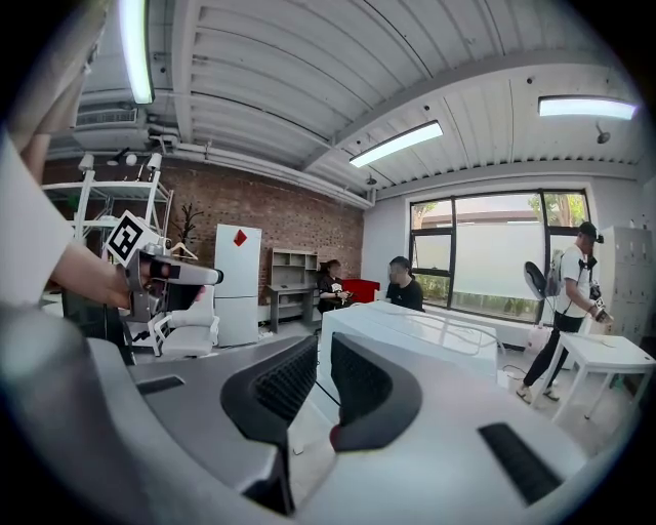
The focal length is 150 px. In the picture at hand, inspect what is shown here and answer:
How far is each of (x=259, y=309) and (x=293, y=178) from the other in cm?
234.3

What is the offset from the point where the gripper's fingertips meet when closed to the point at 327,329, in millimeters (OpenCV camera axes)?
(6, 169, 360)

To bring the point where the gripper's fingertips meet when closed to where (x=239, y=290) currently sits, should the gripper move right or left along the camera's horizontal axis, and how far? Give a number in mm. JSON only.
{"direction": "left", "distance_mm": 1089}

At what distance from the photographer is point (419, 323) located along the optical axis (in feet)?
1.289

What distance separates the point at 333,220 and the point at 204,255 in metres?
2.554

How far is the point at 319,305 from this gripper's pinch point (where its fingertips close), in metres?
2.401

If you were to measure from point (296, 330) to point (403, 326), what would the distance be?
94.77 inches

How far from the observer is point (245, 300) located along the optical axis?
5.905 feet

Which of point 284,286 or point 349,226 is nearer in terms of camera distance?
point 284,286

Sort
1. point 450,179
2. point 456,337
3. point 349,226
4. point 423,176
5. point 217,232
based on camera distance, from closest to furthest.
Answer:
point 456,337 < point 217,232 < point 450,179 < point 423,176 < point 349,226

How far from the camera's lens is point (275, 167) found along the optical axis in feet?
6.956

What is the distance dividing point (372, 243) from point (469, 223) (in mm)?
2181

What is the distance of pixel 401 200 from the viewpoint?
3187 mm

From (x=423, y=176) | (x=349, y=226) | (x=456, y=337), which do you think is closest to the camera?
(x=456, y=337)

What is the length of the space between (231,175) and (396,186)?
129.48 inches

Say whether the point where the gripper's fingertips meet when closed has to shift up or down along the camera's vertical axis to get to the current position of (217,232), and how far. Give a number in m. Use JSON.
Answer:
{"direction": "up", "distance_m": 0.374}

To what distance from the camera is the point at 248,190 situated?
2287mm

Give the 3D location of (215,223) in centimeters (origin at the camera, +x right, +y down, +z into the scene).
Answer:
(-170.9, -56.0, 203.1)

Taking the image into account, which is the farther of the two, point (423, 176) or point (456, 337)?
point (423, 176)

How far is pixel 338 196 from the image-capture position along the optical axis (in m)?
3.162

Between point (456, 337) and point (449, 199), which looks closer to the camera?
point (456, 337)

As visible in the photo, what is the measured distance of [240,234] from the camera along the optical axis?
172.3cm

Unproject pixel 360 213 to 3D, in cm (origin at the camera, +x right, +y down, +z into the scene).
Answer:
(84.6, -119.8, 389.4)

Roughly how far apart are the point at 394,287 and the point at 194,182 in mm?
3212

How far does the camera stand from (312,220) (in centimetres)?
304.1

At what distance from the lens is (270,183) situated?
2492 millimetres

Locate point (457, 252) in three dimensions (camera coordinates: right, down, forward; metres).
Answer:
(2.469, -0.132, 2.438)
